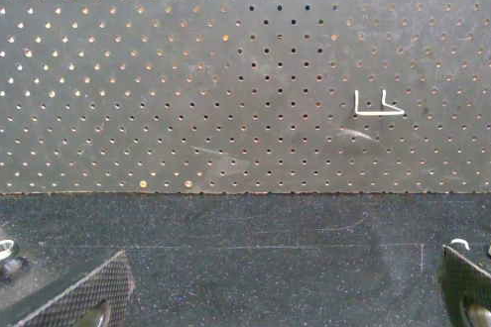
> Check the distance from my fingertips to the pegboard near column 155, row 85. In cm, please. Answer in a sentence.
The fingertips are 27.8 cm from the pegboard near column 155, row 85.
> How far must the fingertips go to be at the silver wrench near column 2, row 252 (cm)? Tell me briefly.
Close to 32.7 cm.
